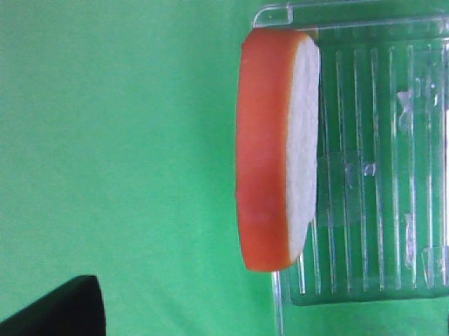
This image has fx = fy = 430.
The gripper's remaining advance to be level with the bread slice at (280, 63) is 5 centimeters.
